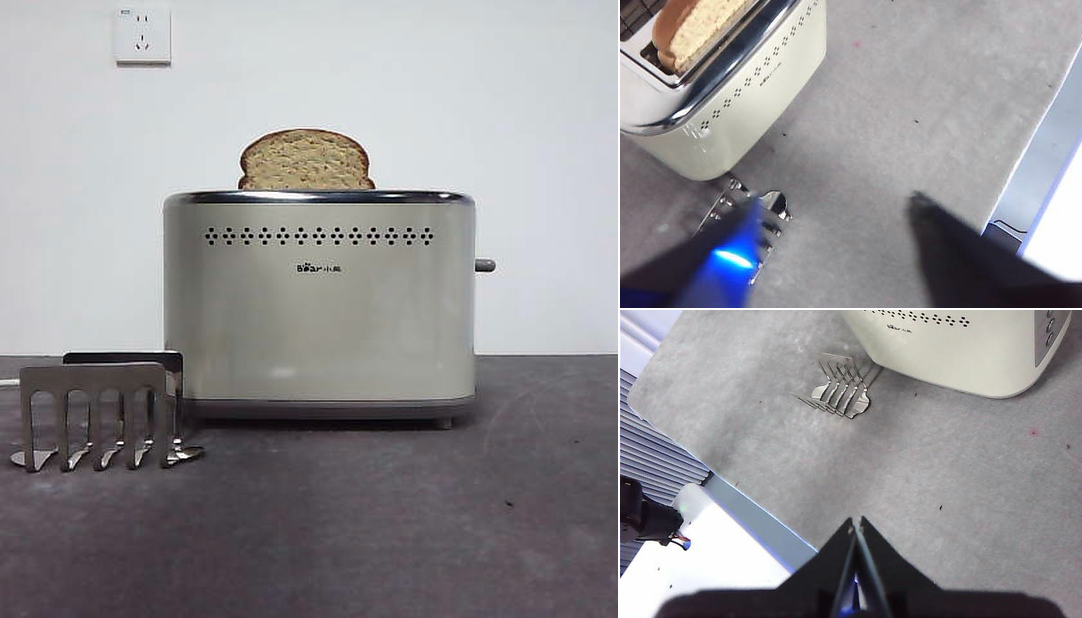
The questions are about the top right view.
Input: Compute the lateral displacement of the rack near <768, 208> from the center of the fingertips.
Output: 7.8 centimeters left
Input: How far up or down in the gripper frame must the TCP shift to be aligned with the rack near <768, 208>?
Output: 18.2 centimeters down
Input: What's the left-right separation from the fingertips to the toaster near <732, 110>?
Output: 9.5 centimeters left
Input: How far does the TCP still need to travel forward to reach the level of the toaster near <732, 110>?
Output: 23.9 centimeters
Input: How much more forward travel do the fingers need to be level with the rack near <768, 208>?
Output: 28.7 centimeters
